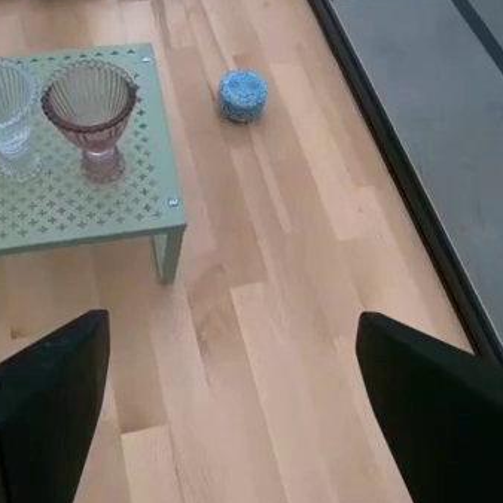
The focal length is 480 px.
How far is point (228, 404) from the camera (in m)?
0.477
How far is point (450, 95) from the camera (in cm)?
182.2
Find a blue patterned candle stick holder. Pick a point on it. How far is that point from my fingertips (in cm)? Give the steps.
Where the fingertips would meet: pixel (240, 336), depth ≈ 10.9 cm
Blue patterned candle stick holder: pixel (244, 90), depth ≈ 60.5 cm
Forward = object depth − fingertip depth = 60.5 − 10.9 = 49.6 cm
Right of the fingertips ≈ 5.4 cm
Down from the fingertips ≈ -22.4 cm
Distance = √(forward² + right² + down²) = √(49.6² + 5.4² + (-22.4)²) = 54.7 cm
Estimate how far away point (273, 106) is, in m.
0.646
